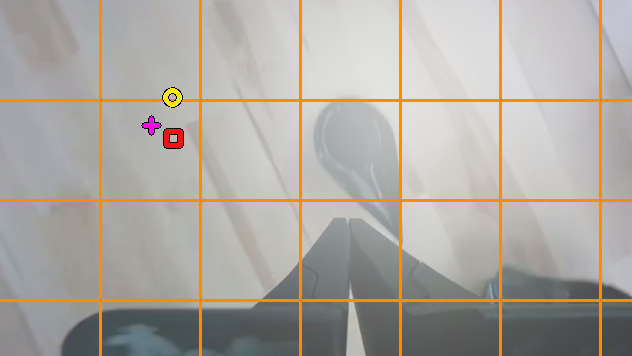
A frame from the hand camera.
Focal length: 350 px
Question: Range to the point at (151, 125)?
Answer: Approx. 9.8 in

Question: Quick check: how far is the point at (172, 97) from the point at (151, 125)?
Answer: Approx. 1.0 in

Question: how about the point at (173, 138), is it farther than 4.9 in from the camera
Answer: Yes

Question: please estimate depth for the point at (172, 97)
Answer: Approx. 9.7 in

